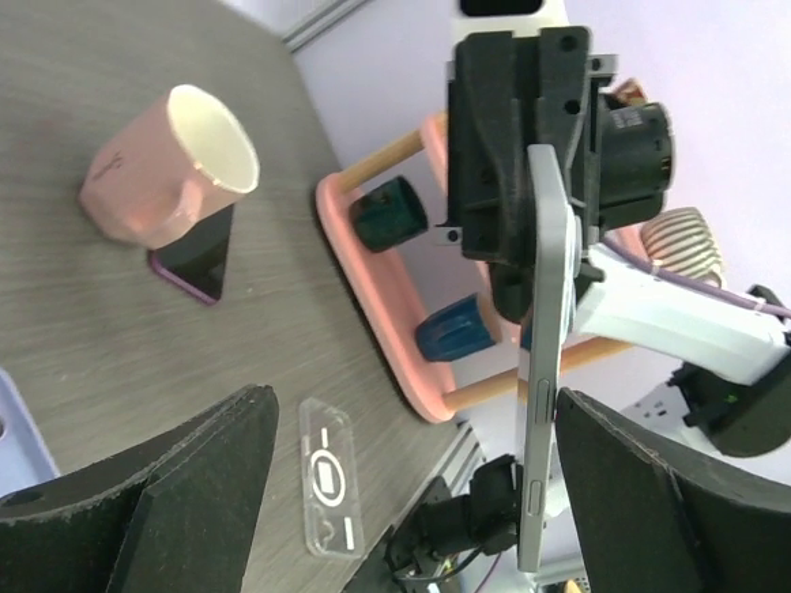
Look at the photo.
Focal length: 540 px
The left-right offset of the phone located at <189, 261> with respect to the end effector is 19.7 centimetres left.
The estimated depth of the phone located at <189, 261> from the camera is 45.6 centimetres.
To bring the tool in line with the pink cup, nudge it left.
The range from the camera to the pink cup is 34.3 centimetres.
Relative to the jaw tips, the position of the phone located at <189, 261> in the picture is higher.
